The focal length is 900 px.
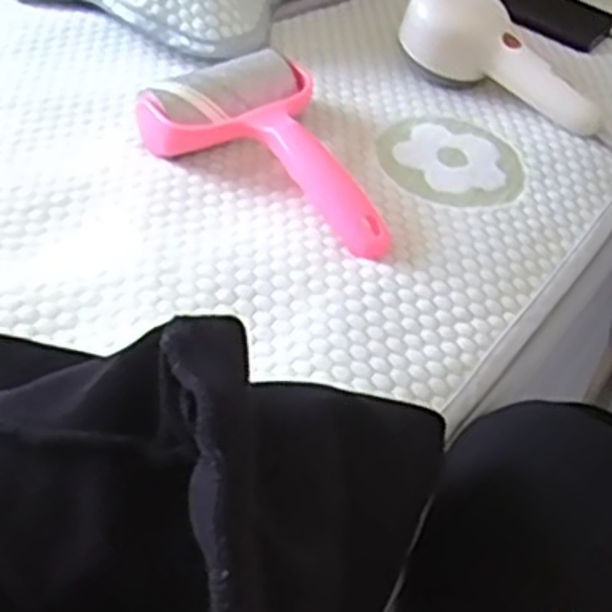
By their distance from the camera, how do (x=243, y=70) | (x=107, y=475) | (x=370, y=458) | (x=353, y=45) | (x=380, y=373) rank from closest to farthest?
(x=107, y=475), (x=370, y=458), (x=380, y=373), (x=243, y=70), (x=353, y=45)

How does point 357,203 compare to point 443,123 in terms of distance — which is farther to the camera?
point 443,123

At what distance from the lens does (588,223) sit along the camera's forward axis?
1.981 feet

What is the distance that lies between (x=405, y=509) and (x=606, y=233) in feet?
1.110

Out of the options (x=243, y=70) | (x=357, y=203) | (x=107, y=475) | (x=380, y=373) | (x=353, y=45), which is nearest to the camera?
(x=107, y=475)

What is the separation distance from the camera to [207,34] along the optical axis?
694mm

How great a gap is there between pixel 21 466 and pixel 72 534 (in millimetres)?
29

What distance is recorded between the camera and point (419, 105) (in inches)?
26.60

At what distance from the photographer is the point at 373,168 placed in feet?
2.008

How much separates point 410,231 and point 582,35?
0.327 metres

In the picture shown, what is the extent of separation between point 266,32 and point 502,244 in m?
0.309

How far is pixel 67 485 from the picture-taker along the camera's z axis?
1.018 feet

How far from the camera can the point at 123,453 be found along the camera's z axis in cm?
31.3

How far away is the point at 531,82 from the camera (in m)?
0.656

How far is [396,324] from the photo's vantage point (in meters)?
0.512

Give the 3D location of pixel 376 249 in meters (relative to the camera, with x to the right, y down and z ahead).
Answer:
(0.043, -0.034, 0.545)

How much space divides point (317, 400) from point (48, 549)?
0.121 meters

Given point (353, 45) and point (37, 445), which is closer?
point (37, 445)

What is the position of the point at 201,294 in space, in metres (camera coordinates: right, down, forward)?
(-0.058, -0.007, 0.518)

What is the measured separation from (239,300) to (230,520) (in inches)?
11.58

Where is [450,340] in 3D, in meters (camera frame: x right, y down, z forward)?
(0.082, 0.019, 0.509)

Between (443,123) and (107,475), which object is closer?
(107,475)

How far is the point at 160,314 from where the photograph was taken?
504 mm
